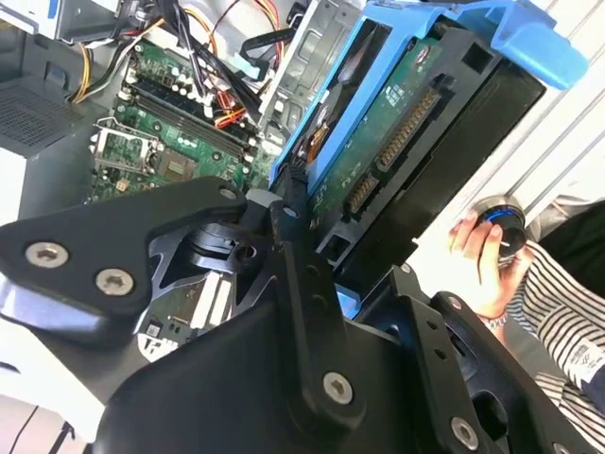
(1) From where this photo was taken, how far away is pixel (226,163)? Use a full sentence.
Solution: The distance between the lens and pixel (226,163) is 45.9cm.
(2) From where this photo was taken, how far away is pixel (65,162)? Use a full sentence.
Solution: The distance between the lens and pixel (65,162) is 38.6cm.
(3) From where this photo was taken, how far away is pixel (371,98)? Use a full sentence.
Solution: The distance between the lens and pixel (371,98) is 13.5cm.
(4) From where this photo was taken, how far away is pixel (321,374)? Use a full sentence.
Solution: The distance between the lens and pixel (321,374) is 6.3cm.
(5) From where this photo was taken, how far away is pixel (397,419)? Use a full sentence.
Solution: The distance between the lens and pixel (397,419) is 7.0cm.
(6) From where this photo was taken, how far away is pixel (557,281)? Use a full sentence.
Solution: The distance between the lens and pixel (557,281) is 71.6cm.
(7) Estimate the distance from the camera to pixel (156,321). Use a full sentence.
Solution: The photo places pixel (156,321) at a depth of 43.2cm.
